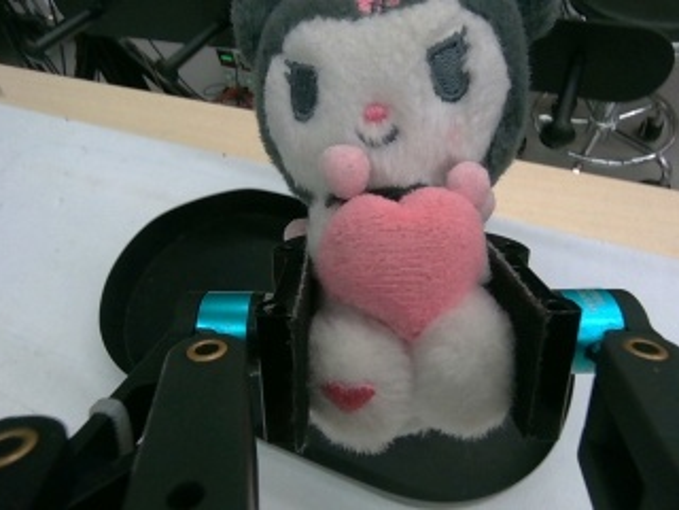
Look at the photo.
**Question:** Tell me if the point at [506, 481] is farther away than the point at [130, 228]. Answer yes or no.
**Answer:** no

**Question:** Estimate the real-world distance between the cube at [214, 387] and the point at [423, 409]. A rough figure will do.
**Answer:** cube not visible

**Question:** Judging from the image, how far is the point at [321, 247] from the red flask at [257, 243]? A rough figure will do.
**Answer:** not in this picture

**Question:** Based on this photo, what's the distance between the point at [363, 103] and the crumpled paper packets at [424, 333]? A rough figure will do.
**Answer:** not visible

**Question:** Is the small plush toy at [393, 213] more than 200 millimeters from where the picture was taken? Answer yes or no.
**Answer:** no

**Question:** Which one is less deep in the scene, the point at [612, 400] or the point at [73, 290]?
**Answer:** the point at [612, 400]

